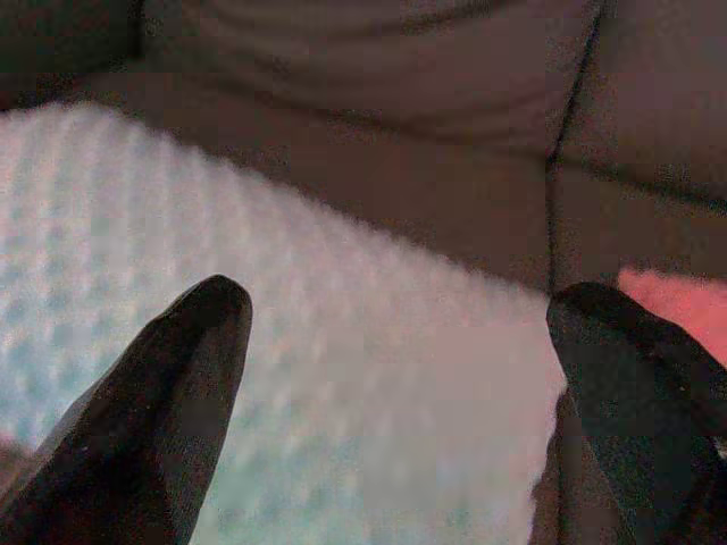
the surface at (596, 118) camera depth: 48.8 cm.
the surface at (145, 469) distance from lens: 5.7 cm.
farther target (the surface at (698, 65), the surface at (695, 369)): The surface at (698, 65).
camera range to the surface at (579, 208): 46.2 cm.
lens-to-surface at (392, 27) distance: 45.6 cm.
